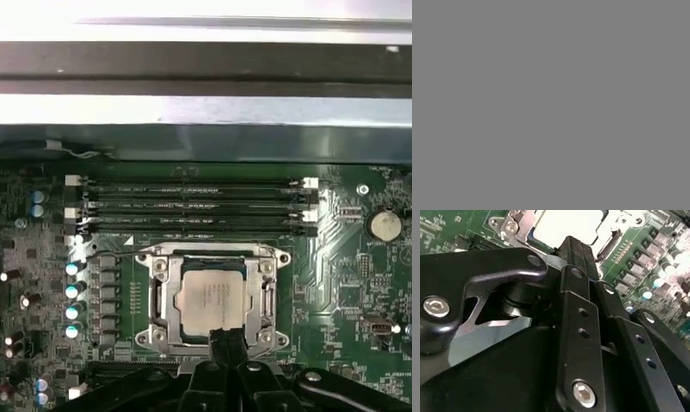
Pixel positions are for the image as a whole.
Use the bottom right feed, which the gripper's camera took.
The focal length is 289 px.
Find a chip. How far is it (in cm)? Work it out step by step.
Position in the image: (569, 219)
Opposite edges: (545, 210), (595, 238)
Size in pixels = sqrt((595 - 545)^2 + (238 - 210)^2) = 57 px
Actual size: about 4.3 cm
Distance from the camera = focal length * actual size / size in pixels = 289 * 4.3 / 57 = 21.8 cm
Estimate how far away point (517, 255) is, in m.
0.110
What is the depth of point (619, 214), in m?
0.209
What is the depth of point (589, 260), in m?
0.146
